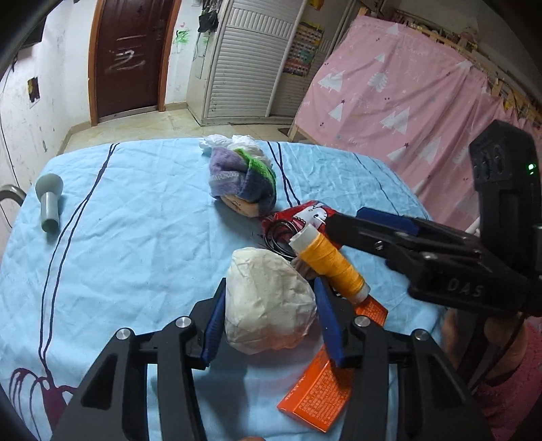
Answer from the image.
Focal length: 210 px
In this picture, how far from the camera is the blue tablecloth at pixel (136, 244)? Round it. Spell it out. twelve centimetres
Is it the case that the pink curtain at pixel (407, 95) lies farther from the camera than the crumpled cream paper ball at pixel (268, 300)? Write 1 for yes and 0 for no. 1
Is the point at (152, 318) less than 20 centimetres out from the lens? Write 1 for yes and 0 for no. 1
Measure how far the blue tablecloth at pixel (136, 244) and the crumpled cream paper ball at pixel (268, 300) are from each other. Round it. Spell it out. ten centimetres
